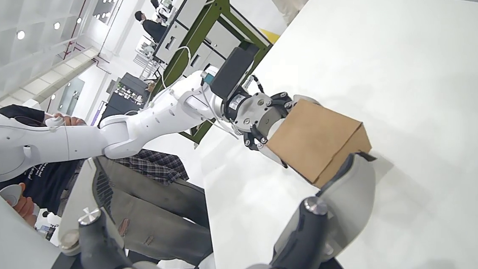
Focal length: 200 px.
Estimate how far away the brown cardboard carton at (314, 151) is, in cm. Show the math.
Physical size ~ 8.4 cm
Endpoints: (298, 172), (342, 115)
Apparent size = sqrt((342 - 298)**2 + (172 - 115)**2) = 72 px
Distance from the camera = focal length * physical size / apparent size = 200 * 8.4 / 72 = 23.3 cm
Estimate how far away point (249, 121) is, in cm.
33.6
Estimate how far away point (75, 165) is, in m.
0.689
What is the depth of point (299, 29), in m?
0.532
